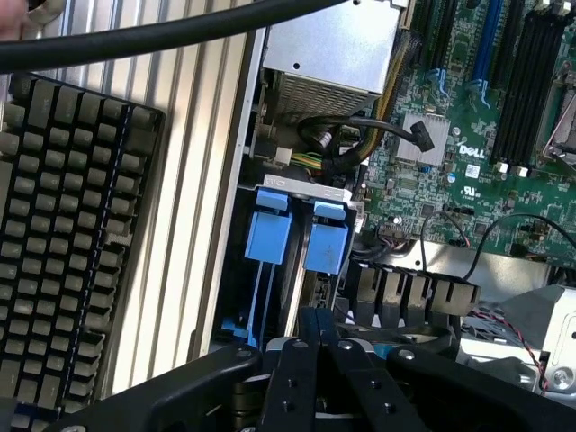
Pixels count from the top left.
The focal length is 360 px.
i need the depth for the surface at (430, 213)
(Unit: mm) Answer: Roughly 345 millimeters
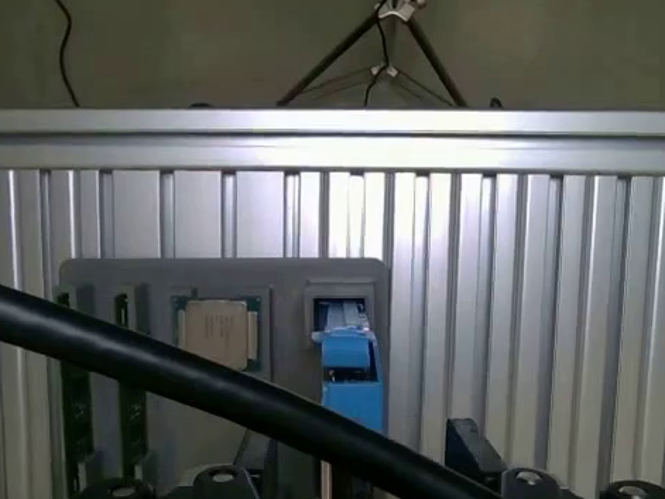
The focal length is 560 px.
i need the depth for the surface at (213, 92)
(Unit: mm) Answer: Roughly 1181 millimeters
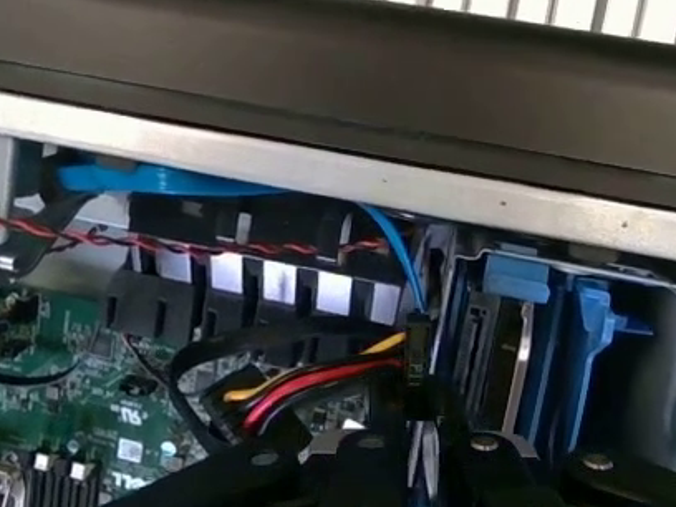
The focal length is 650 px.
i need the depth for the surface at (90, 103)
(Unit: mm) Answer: Roughly 167 millimeters
